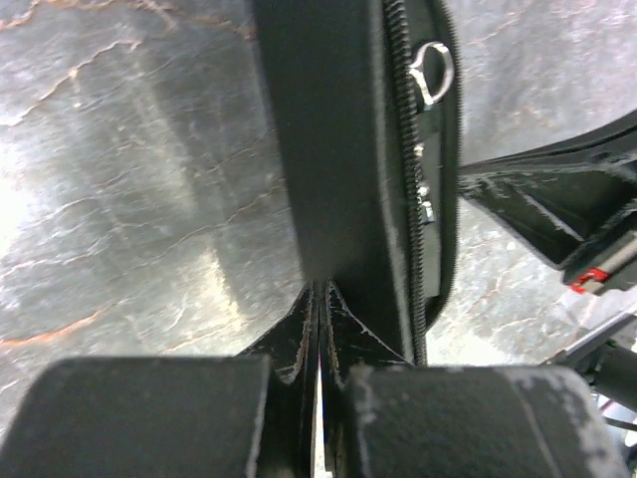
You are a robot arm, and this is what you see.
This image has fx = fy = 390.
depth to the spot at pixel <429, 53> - 20 cm.
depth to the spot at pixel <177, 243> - 17 cm.
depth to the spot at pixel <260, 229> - 18 cm.
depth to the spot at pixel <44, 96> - 13 cm.
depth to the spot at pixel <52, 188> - 14 cm.
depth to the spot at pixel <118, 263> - 15 cm.
